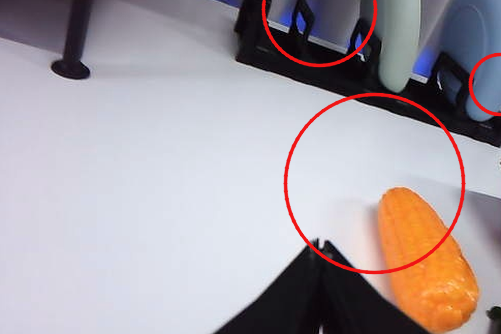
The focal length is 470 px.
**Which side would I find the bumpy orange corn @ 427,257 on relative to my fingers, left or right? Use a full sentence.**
To reach the bumpy orange corn @ 427,257, the hand has to go right.

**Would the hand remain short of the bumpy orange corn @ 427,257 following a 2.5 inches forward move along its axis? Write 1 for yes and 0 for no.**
1

